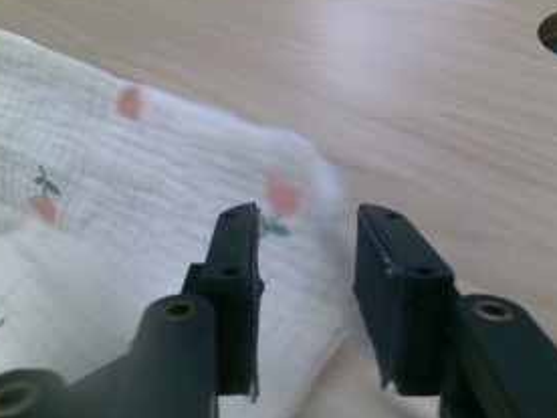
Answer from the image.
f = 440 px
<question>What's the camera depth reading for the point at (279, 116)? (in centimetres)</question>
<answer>~24.6 centimeters.</answer>
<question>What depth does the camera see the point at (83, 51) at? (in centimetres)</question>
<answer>~32.9 centimeters.</answer>
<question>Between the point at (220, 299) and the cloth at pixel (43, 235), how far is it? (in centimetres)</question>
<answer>~18.1 centimeters.</answer>
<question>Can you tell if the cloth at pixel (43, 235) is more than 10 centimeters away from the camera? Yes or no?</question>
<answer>Yes.</answer>
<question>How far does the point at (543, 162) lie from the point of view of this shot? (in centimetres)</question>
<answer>~19.7 centimeters.</answer>
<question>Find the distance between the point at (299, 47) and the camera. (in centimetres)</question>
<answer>~28.0 centimeters.</answer>
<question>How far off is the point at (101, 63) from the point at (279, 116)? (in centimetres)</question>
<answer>~15.4 centimeters.</answer>
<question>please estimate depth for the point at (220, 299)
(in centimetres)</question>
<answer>~7.4 centimeters.</answer>
